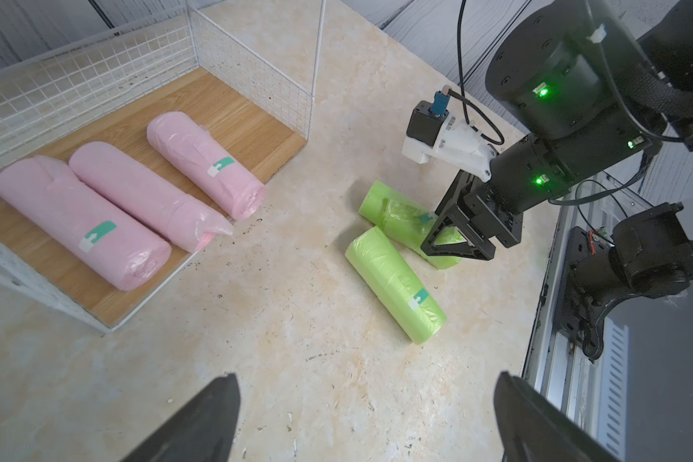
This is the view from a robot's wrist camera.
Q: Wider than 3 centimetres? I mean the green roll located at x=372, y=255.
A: yes
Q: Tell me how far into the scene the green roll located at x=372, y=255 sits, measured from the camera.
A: Estimated at 31.2 centimetres.
